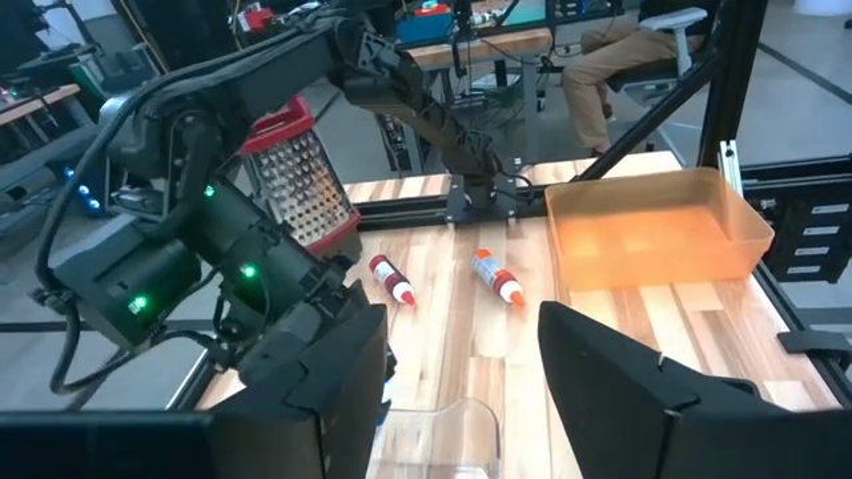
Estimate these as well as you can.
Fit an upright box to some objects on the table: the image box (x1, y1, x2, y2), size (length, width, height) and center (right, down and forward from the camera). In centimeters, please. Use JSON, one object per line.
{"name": "white bottle with orange cap", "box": [473, 249, 526, 306], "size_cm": [11.1, 3.3, 3.4], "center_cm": [10.3, 6.0, 63.2]}

